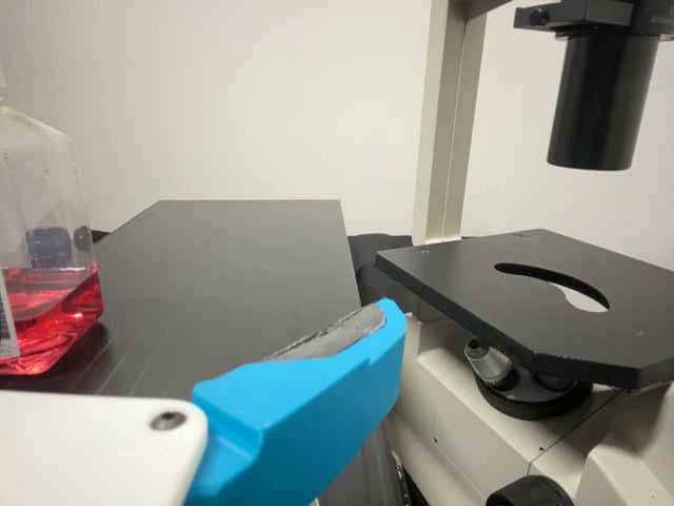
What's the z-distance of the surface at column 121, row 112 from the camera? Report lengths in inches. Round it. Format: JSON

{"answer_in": 38}

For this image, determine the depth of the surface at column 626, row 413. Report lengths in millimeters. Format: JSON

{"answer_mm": 249}

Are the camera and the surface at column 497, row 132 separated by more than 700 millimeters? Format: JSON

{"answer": true}

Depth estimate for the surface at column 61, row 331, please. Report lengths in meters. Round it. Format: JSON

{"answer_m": 0.25}

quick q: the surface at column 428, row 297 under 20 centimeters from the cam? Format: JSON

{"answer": false}

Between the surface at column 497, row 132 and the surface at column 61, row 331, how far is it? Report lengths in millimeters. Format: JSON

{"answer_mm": 949}

